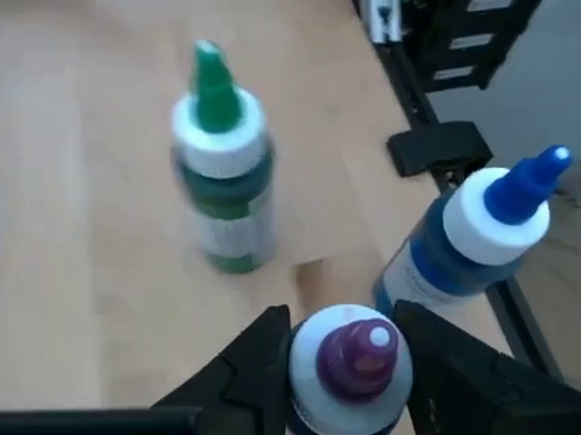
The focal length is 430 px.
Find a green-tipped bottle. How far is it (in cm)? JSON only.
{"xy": [220, 156], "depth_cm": 12.2}
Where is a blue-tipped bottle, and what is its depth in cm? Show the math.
Position in the image: (474, 243)
Opposite edges: (447, 193), (505, 277)
Size in the image = sqrt((505 - 447)**2 + (277 - 193)**2) = 102 px
Actual size ~ 3.1 cm
Depth = focal length * actual size / size in the image = 430 * 3.1 / 102 = 13.1 cm
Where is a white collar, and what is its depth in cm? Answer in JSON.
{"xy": [310, 392], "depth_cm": 8.0}
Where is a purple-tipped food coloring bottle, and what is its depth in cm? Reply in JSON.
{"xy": [350, 374], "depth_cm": 7.5}
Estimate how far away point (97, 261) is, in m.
0.202
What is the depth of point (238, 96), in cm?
11.7
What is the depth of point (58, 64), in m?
0.252
